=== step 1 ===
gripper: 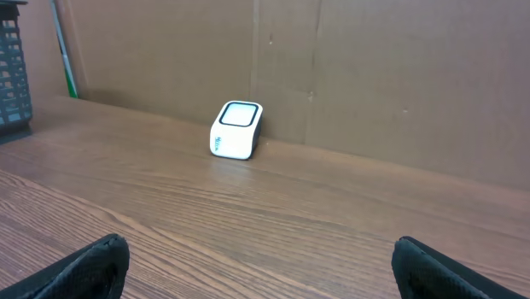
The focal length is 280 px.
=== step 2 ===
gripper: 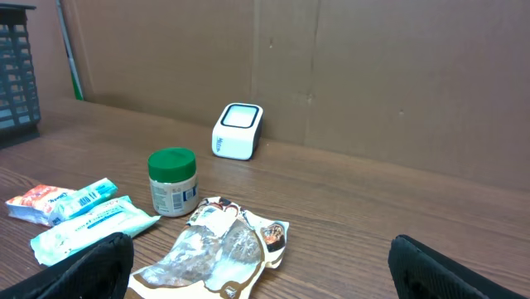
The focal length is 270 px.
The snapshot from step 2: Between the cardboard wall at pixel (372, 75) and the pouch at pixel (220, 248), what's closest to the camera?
the pouch

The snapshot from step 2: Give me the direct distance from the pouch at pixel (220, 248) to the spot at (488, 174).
about 53.0 cm

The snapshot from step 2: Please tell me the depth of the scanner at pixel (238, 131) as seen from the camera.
about 55.3 cm

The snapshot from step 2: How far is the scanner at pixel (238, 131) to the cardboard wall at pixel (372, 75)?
about 29.3 cm

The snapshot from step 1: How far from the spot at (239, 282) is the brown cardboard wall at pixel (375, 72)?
about 45.2 cm

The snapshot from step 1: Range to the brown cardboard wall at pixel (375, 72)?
about 54.0 cm

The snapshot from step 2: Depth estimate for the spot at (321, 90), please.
about 59.1 cm

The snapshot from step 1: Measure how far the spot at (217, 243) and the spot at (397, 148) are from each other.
about 42.1 cm

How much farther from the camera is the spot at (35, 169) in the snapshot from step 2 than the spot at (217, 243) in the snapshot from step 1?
14.6 cm

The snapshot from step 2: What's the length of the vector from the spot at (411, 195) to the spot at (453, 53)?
about 25.9 cm

